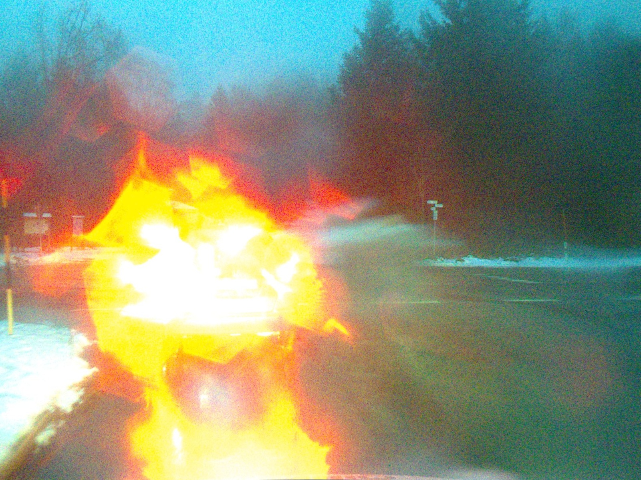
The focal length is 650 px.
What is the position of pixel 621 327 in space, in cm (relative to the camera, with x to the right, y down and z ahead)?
(480, 133, 1039)

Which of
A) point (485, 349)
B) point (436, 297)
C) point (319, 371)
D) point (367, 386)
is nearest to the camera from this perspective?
point (367, 386)

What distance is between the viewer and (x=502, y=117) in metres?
43.1

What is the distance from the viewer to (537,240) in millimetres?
34427

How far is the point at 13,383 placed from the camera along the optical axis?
5.62 meters

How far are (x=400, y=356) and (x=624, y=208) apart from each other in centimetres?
3443

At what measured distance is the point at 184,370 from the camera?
24.3 ft

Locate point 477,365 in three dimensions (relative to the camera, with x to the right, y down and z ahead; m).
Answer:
(1.85, 1.41, 7.65)

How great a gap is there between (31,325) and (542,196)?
4080 centimetres

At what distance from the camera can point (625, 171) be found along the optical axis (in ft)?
124

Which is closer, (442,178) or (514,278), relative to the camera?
(514,278)

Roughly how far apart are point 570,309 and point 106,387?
367 inches

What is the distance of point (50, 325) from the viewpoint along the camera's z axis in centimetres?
998

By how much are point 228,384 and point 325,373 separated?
4.13ft

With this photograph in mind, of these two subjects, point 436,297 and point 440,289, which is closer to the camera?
point 436,297

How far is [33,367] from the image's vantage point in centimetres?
637

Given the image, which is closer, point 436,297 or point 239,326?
point 239,326

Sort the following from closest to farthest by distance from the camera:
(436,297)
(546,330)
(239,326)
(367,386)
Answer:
1. (367,386)
2. (239,326)
3. (546,330)
4. (436,297)

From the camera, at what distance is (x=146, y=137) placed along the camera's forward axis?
48.7m

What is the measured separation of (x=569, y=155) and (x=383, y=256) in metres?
19.4

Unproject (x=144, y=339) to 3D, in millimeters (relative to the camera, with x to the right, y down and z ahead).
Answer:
(-2442, 1317, 8922)

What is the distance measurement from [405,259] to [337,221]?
14974mm

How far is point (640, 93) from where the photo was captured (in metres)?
37.5
